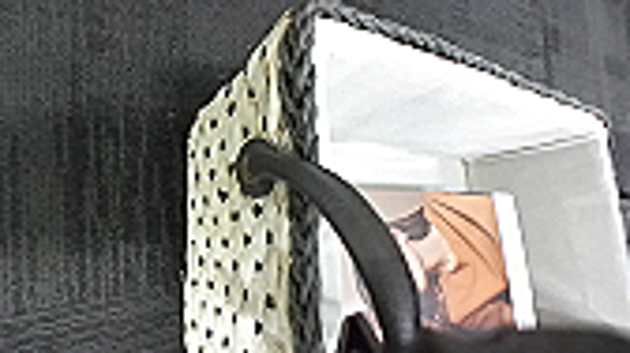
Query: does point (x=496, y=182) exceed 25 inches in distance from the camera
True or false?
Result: false
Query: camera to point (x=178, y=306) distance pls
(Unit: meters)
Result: Approximately 0.299 meters.
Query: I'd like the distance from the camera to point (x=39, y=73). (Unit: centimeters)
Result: About 25.2 centimeters from the camera.
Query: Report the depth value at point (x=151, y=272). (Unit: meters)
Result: Estimated at 0.288 meters.
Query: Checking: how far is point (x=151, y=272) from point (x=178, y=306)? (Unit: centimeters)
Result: Roughly 3.9 centimeters in a straight line.
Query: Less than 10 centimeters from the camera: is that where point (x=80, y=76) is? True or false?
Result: false
